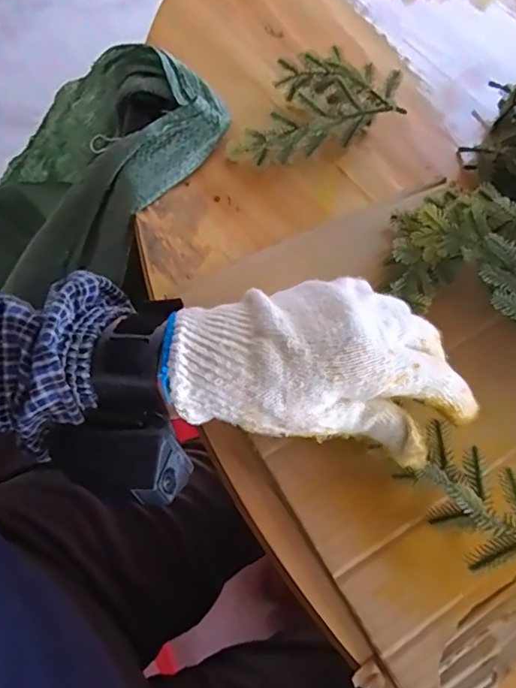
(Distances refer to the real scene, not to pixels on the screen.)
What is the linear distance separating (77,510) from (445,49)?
53.3 cm

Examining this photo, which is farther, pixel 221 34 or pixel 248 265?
pixel 221 34

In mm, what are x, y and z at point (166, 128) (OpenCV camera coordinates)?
(-68, -160, 393)

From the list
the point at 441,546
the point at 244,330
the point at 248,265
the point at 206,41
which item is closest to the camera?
the point at 244,330

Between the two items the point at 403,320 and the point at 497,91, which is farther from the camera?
the point at 497,91

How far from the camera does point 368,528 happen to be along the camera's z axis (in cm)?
29.8

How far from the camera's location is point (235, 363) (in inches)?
9.77

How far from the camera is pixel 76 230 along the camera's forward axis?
1.400 ft

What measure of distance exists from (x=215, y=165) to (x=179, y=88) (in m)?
0.068

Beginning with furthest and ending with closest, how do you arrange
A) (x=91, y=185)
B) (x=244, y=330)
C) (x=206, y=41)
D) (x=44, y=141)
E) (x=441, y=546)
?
(x=44, y=141) → (x=206, y=41) → (x=91, y=185) → (x=441, y=546) → (x=244, y=330)

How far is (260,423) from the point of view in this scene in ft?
0.840

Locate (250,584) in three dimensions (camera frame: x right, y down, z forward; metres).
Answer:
(-0.013, 0.422, 0.924)

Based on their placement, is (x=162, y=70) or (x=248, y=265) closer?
(x=248, y=265)

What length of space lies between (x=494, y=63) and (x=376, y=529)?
17.30 inches

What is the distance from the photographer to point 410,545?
0.967ft

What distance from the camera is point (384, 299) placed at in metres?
0.289

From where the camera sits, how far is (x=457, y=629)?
0.920 ft

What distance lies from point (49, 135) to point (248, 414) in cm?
50.4

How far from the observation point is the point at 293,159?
42.0 cm

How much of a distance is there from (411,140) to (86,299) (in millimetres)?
393

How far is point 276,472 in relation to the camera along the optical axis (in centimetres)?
30.4

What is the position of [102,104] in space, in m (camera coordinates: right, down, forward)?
(-0.149, -0.229, 0.507)

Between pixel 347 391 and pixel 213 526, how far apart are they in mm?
341
